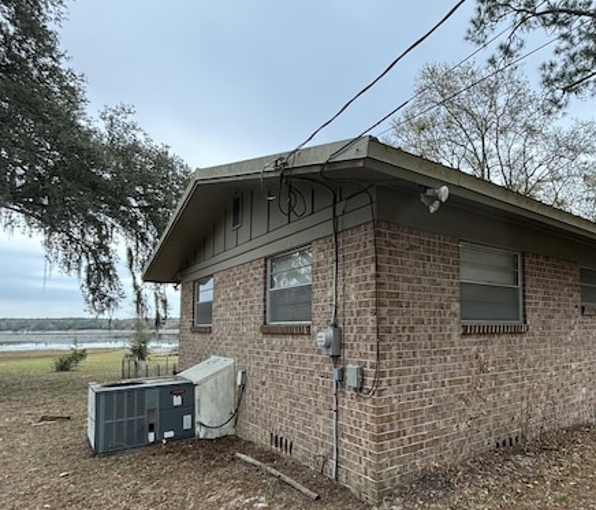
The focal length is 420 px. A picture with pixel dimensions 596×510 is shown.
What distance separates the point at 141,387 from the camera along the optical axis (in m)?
5.73

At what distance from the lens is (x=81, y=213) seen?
1095 cm

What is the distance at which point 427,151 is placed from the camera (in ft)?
59.2

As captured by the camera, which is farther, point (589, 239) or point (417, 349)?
point (589, 239)

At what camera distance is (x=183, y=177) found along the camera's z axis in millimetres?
12703

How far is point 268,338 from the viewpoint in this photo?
5476mm

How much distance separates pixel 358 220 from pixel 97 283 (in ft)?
34.8

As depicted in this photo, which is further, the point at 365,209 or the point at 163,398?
the point at 163,398

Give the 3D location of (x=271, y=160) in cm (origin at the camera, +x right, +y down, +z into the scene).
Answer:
(-25, -91, 435)

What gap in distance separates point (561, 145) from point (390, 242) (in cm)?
1722

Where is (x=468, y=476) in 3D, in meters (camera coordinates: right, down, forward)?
(1.66, 2.16, 3.83)

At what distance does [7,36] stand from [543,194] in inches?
747

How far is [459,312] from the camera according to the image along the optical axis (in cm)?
439

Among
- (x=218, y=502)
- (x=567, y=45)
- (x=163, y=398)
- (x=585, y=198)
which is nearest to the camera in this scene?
(x=218, y=502)

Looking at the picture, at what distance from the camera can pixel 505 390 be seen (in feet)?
15.2

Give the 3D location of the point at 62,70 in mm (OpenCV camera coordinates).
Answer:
(-5670, -4401, 11293)

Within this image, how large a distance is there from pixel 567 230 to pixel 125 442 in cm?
639

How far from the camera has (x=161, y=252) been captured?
896 cm

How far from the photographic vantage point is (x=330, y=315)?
438 centimetres

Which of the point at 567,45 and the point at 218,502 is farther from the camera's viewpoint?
the point at 567,45

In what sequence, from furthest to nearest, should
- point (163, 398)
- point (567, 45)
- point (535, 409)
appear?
point (567, 45), point (163, 398), point (535, 409)

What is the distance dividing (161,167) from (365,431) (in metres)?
10.6

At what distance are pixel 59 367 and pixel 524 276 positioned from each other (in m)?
16.7
